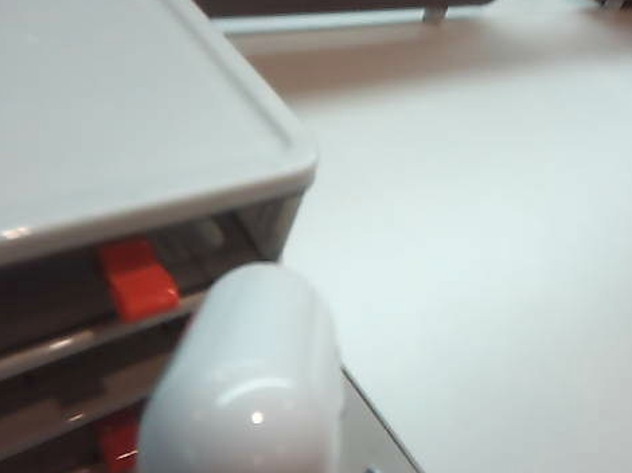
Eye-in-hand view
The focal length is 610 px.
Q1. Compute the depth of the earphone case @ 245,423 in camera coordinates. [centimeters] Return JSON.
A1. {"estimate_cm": 6.4}

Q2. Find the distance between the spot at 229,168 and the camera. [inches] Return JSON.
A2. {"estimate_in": 7.3}

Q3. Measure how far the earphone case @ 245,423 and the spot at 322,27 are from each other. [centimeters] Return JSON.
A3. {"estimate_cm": 59.8}

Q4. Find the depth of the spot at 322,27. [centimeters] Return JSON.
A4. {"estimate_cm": 61.7}

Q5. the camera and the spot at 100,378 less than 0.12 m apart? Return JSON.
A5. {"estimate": false}

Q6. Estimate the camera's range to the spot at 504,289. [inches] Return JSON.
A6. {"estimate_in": 16.2}

